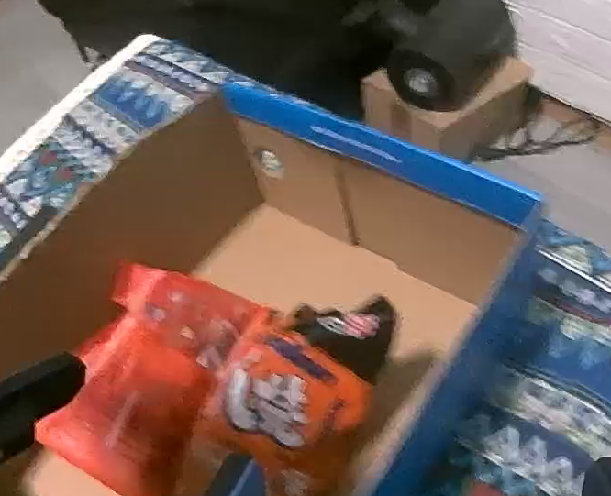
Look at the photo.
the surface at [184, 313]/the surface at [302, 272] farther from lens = the surface at [302, 272]
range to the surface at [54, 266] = 31.3 centimetres
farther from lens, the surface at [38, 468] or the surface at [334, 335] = the surface at [38, 468]
